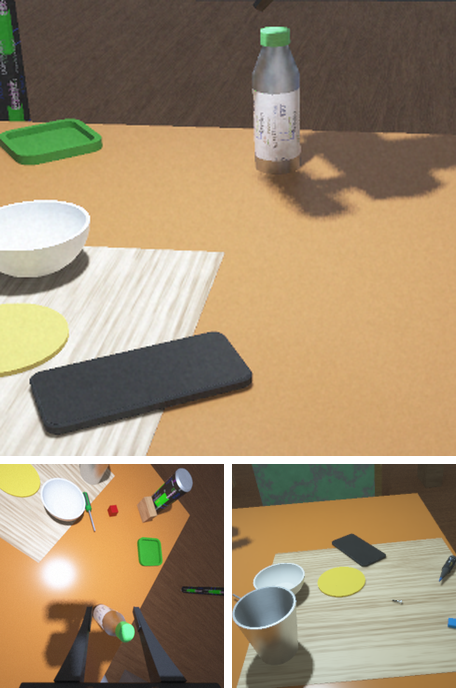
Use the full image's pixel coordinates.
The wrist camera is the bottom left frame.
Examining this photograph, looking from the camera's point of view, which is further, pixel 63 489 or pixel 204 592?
pixel 204 592

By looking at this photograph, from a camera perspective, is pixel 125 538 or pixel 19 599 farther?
pixel 125 538

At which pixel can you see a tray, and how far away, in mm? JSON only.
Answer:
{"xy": [149, 552], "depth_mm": 405}

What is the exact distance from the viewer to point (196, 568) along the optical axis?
1.71 metres

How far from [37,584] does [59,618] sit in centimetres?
9.9

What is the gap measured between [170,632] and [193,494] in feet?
6.86

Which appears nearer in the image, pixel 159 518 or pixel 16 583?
pixel 16 583

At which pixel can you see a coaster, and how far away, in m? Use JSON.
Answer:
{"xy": [15, 479], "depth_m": 0.247}

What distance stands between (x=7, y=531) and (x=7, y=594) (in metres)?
0.14

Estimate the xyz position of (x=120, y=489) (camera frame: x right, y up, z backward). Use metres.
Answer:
(0.028, 0.293, -0.375)

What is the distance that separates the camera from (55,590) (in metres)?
0.27

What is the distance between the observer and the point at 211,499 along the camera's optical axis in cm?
200.3

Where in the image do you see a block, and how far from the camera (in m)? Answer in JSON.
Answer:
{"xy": [146, 509], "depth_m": 0.371}

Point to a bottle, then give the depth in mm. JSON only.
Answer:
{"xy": [113, 623], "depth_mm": 203}

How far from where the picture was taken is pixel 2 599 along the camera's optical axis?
226mm

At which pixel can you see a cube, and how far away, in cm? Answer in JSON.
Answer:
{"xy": [112, 511], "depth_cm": 33.0}

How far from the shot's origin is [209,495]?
198.9cm

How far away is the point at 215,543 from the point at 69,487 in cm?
250.8

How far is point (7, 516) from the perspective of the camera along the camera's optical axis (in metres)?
0.24

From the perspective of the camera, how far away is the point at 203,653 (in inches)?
64.44

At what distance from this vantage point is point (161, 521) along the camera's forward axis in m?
0.44

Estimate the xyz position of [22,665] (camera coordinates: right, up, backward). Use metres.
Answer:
(-0.203, -0.203, -0.233)

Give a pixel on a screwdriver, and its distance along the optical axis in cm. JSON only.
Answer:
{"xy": [88, 506], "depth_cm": 30.4}
